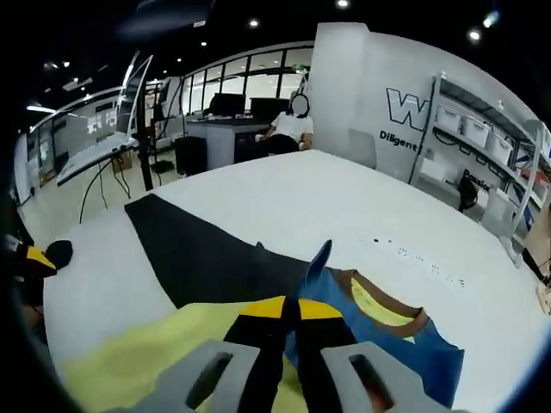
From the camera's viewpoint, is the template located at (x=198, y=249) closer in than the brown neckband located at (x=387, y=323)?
No.
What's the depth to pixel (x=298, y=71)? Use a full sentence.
In camera coordinates, pixel (x=298, y=71) has a depth of 261.3 cm.
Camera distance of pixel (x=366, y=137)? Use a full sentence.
Along the camera's viewing axis, pixel (x=366, y=137) is 164.0 cm out.
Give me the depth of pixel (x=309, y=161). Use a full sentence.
From the viewpoint of this photo, pixel (x=309, y=161) is 71.0 cm away.
